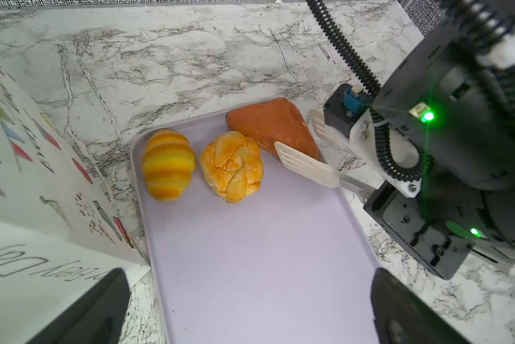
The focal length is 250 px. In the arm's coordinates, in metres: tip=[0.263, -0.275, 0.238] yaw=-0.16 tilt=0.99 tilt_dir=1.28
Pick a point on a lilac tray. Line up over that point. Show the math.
Lilac tray: at (264, 267)
Going straight down, the gripper lands at: (208, 288)
Gap right in the image: about 0.068 m
Gap up in the image: about 0.021 m
Image right, in the arm's axes = (cos(yaw), sin(yaw)) = (cos(-0.16), sin(-0.16)) = (0.987, -0.159)
Image up, in the arm's axes = (-sin(yaw), cos(yaw)) = (0.159, 0.987)
Move = gap right * image right + gap up * image up = 0.068 * (0.987, -0.159) + 0.021 * (0.159, 0.987) = (0.070, 0.010) m
New position = tip + move = (0.263, -0.275) + (0.070, 0.010) = (0.333, -0.265) m
Length of the move = sqrt(0.070^2 + 0.010^2) = 0.071 m
Lined up to begin with (within 0.02 m)? 0.071 >= 0.02, so no
